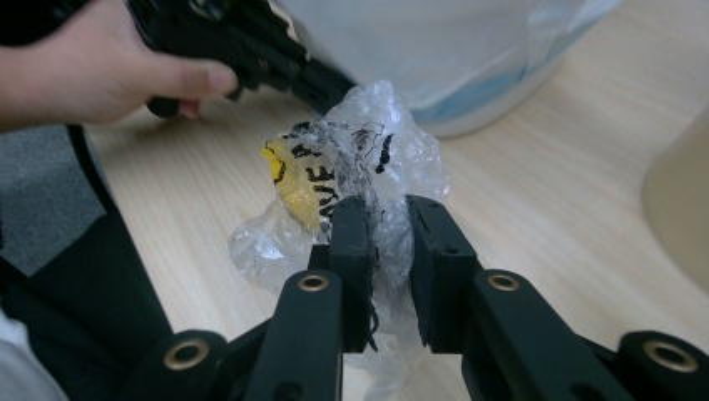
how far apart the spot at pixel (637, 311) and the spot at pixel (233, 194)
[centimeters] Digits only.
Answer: 24.4
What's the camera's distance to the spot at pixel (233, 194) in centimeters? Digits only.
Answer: 24.8
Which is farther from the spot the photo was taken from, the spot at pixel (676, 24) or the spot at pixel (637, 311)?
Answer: spot at pixel (676, 24)
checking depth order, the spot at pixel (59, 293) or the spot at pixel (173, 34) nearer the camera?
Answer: spot at pixel (173, 34)
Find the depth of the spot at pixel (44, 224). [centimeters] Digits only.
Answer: 109.2
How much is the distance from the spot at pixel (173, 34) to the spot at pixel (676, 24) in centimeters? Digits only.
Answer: 38.0
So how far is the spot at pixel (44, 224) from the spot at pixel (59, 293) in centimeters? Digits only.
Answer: 107.0
